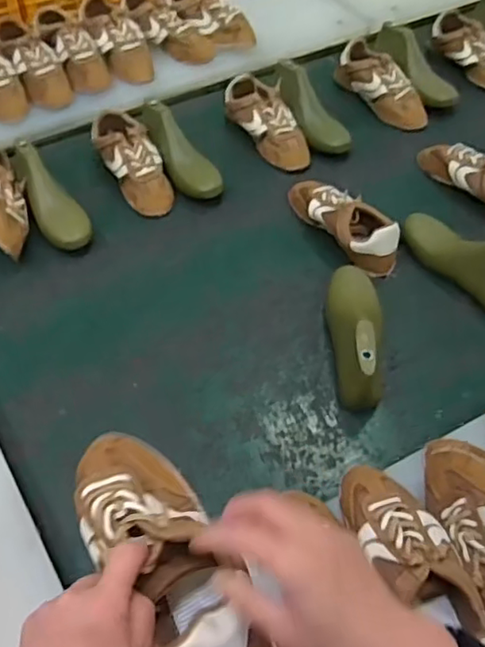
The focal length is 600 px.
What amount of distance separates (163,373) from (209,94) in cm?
66.9

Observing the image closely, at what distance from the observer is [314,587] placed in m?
0.308

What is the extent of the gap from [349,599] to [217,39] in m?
1.190

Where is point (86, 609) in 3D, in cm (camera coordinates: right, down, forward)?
(-9.0, 16.5, 32.2)

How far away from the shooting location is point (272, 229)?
100.1 cm

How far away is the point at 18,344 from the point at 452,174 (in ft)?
2.442

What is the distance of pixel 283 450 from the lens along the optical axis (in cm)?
74.1

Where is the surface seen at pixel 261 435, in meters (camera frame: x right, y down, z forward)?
(0.023, 0.147, 0.757)

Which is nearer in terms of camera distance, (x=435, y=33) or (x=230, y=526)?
(x=230, y=526)

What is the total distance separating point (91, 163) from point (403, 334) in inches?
23.62

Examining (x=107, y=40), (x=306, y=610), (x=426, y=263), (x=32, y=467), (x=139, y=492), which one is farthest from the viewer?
(x=107, y=40)

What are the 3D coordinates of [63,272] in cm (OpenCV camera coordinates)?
(-27.9, -7.1, 94.8)

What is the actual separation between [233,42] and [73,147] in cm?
40.1

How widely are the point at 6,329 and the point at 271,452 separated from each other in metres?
0.424

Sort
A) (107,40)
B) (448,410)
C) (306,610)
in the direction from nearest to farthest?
1. (306,610)
2. (448,410)
3. (107,40)

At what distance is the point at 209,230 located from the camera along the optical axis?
100.2cm

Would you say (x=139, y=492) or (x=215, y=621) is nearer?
(x=215, y=621)

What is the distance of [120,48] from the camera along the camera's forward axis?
1.211 metres

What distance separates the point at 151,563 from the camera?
372mm

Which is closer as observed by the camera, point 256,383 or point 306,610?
point 306,610

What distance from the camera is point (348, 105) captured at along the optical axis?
1289 millimetres

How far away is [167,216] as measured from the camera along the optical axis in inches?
40.40

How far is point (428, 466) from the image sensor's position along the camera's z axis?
2.136 feet
